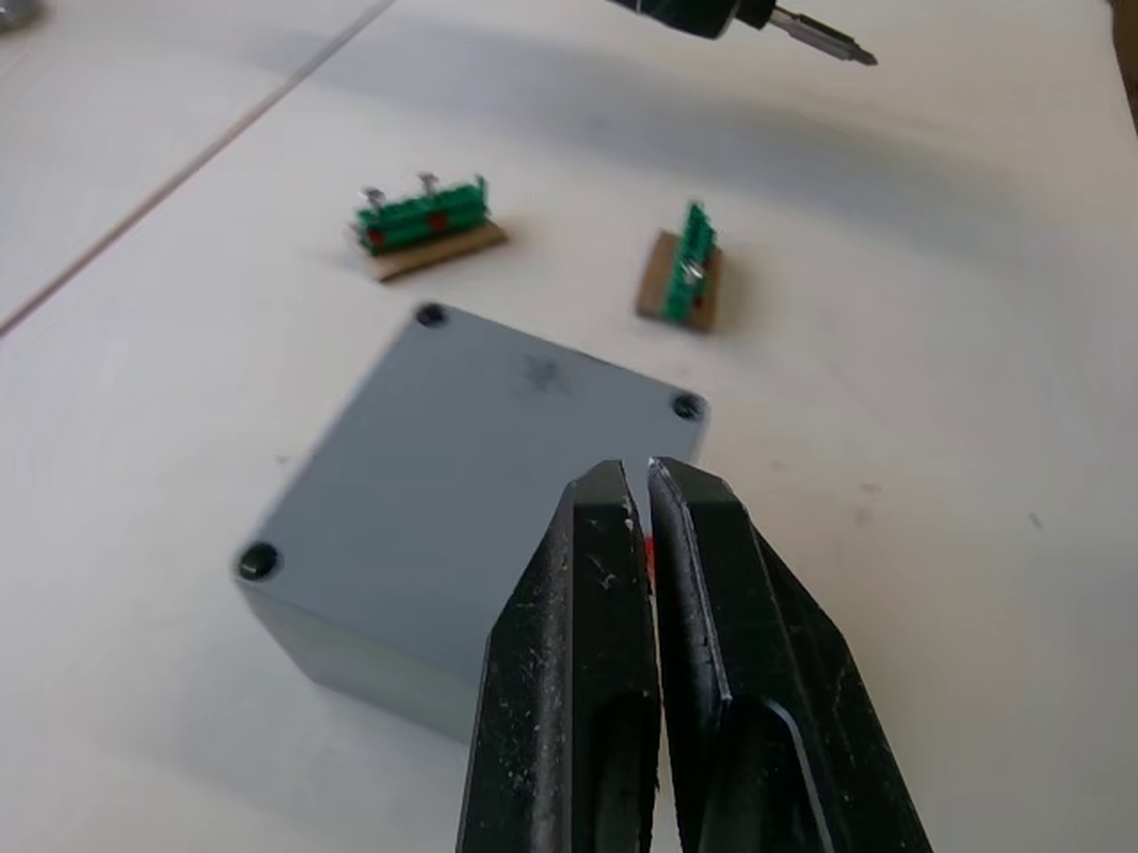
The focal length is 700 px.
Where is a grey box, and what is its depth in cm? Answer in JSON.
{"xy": [400, 541], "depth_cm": 12.9}
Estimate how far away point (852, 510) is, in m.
0.208
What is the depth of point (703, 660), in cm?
6.3
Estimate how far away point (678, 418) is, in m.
0.154
